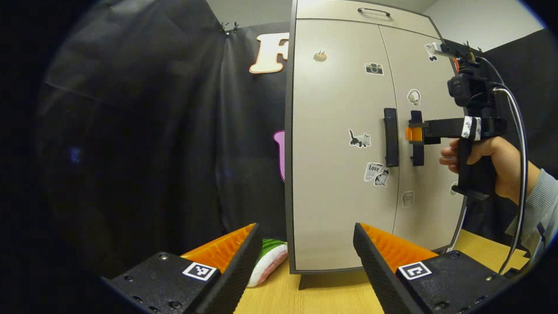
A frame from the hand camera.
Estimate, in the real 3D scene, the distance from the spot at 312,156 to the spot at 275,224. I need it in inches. 24.4 in
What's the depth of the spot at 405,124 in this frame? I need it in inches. 14.0 in
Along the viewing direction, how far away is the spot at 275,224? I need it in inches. 34.2 in
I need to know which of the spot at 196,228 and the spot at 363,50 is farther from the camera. the spot at 196,228
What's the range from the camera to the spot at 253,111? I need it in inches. 32.8 in
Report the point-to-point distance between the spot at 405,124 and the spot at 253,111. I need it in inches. 25.6 in
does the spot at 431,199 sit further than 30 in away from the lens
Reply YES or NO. NO
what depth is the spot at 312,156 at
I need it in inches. 15.5 in
